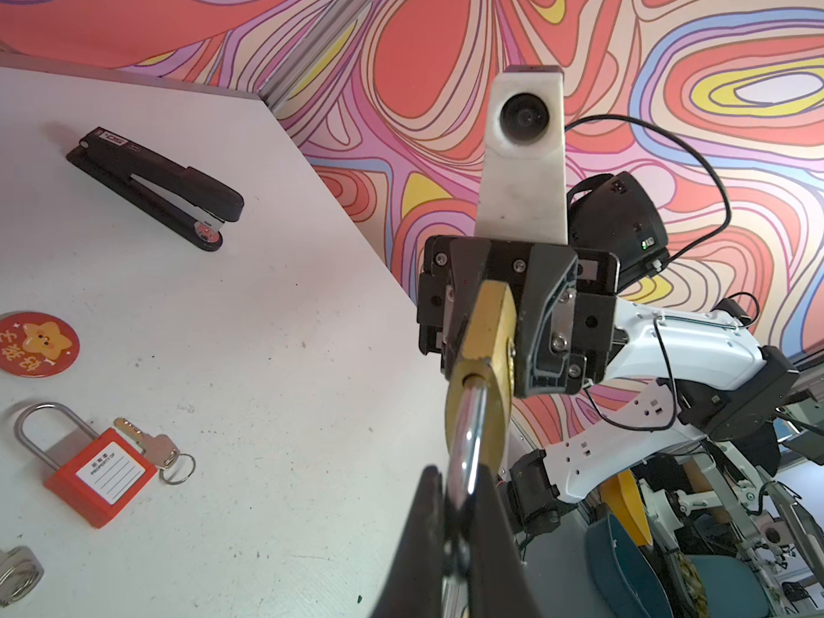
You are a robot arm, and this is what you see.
Would a camera move just long enough to touch the padlock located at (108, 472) be too short to touch the black stapler? Yes.
Which vertical line of a 3x3 composition grid lies farther from the black stapler: right or left? Right.
If the camera's near clipping plane were pushed steadily outward, which of the black stapler or the padlock would get clipped first? The padlock.
Reading the image line by line, starting at the top like a page of text, which of the black stapler or the round red badge comes earlier? The black stapler.
